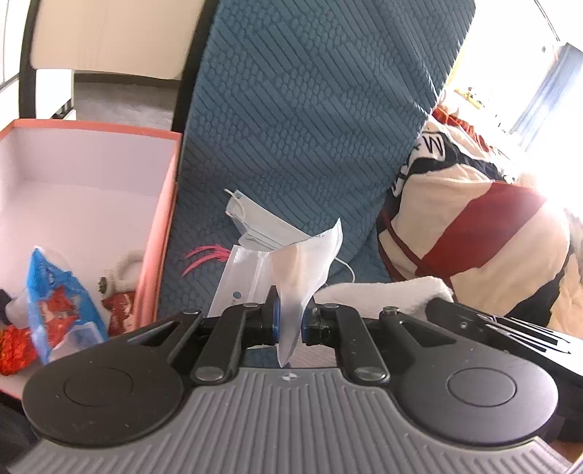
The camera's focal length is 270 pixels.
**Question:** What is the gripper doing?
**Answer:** It seems to be picking up a thin white item, perhaps to clear up the loose things.

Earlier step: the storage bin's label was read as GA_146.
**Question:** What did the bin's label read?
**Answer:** The bin's label read GA_146.

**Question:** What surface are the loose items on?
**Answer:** They are on a blue-gray textured fabric surface, like a bedspread or couch cover.

**Question:** The spot at (310,263) is how far from the camera? I need it in millimeters.
**Answer:** 138 millimeters

**Question:** Depth estimate for the point at (157,84), please. I need it in millimeters.
**Answer:** 1523 millimeters

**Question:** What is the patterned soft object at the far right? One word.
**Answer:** Pillow

